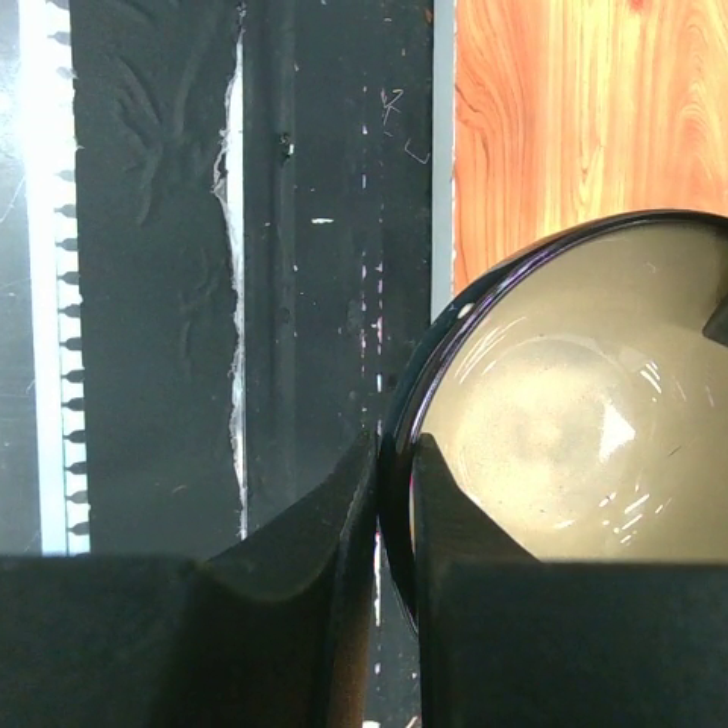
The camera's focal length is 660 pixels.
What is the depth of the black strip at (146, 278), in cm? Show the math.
True size ≈ 4.9 cm
Endpoints: (81, 278), (229, 278)
Size in the image = 229 - 81 = 148 px
Depth = focal length * true size / size in the image = 660 * 4.9 / 148 = 21.9 cm
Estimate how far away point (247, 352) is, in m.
0.247
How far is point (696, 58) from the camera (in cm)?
36.8
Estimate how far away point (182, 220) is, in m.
0.230
